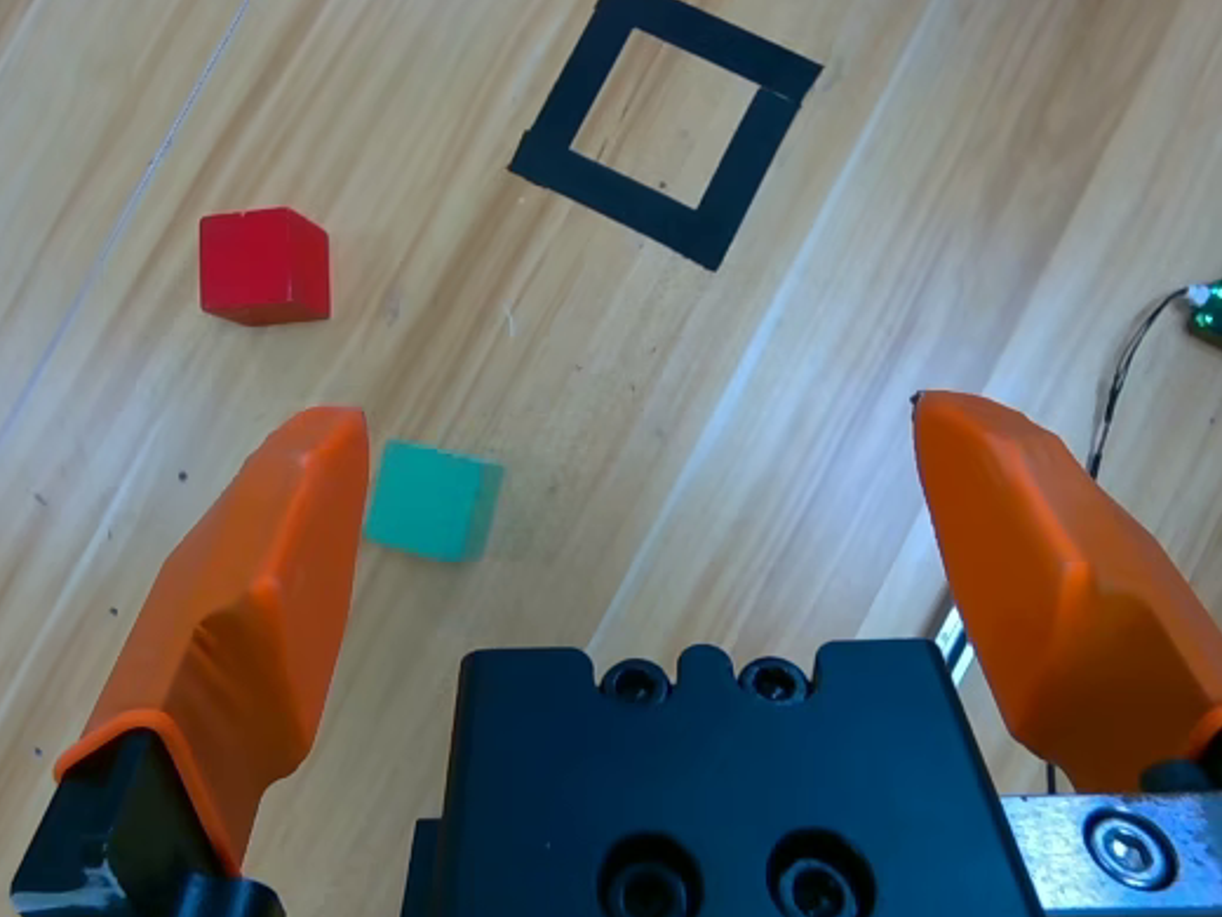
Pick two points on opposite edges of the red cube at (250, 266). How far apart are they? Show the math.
Actual size ≈ 5.1 cm
Opposite edges: (200, 266), (327, 266)
Apparent size = 327 - 200 = 127 px
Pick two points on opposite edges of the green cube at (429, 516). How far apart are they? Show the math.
Actual size ≈ 4.1 cm
Opposite edges: (420, 555), (447, 450)
Apparent size = √((447 - 420)² + (555 - 450)²) = 108 px
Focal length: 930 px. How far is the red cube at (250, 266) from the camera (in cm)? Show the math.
Depth = focal length · actual size / apparent size = 930 · 5.1 / 127 = 37.3 cm
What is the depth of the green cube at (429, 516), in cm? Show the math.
Depth = focal length · actual size / apparent size = 930 · 4.1 / 108 = 35.3 cm
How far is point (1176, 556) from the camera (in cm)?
35.6
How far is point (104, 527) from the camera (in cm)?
41.5
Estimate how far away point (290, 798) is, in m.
0.391
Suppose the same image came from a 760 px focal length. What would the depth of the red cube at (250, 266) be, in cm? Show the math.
Depth = focal length · actual size / apparent size = 760 · 5.1 / 127 = 30.5 cm
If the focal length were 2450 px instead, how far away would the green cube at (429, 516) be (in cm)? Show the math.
Depth = focal length · actual size / apparent size = 2450 · 4.1 / 108 = 93.0 cm
